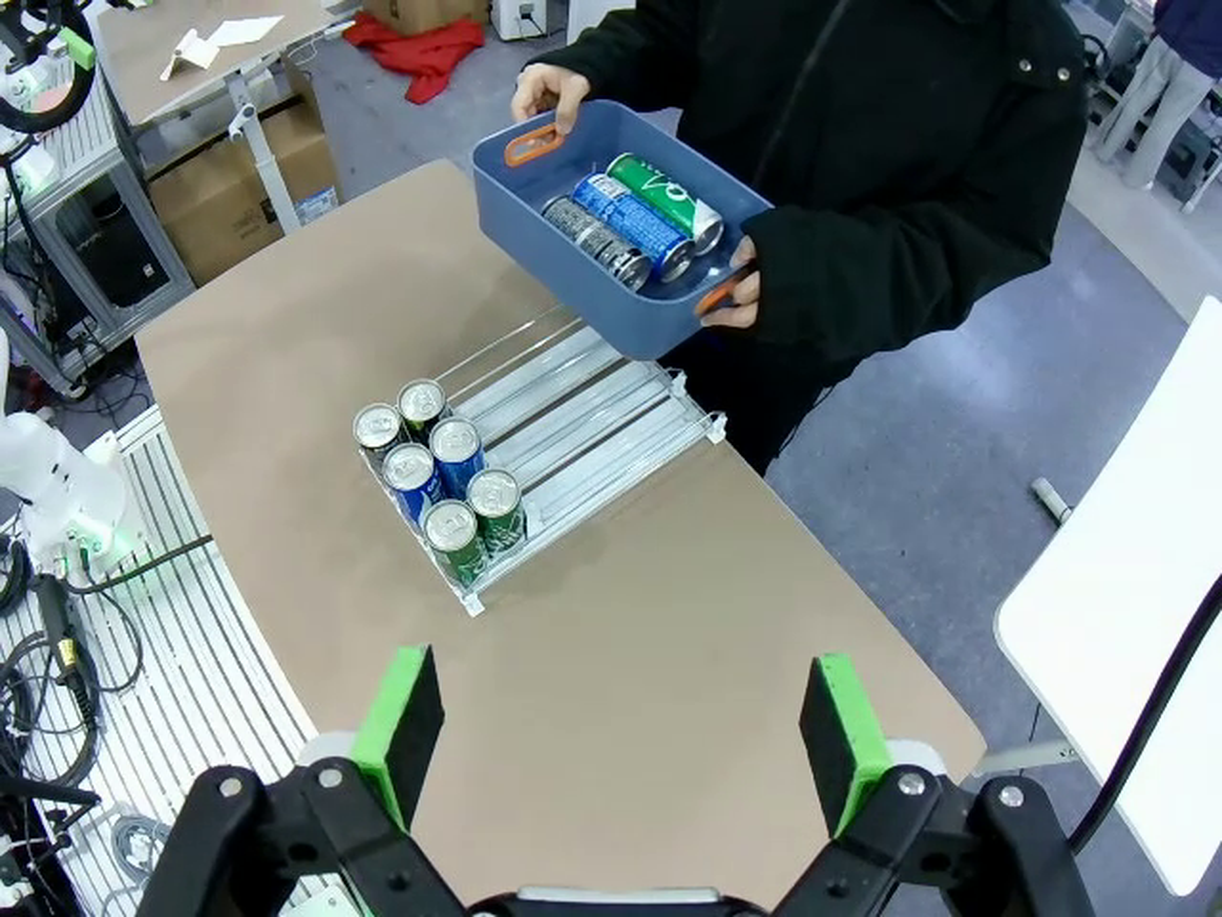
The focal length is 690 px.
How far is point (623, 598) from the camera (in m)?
0.761
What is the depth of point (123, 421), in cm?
177.5
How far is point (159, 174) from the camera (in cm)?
172.2
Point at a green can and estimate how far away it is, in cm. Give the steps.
Position in the image: (451, 530)
Opposite edges: (434, 553), (477, 532)
Apparent size = √((477 - 434)² + (553 - 532)²) = 48 px
True size ≈ 4.6 cm
Depth = focal length × true size / apparent size = 690 × 4.6 / 48 = 66.1 cm
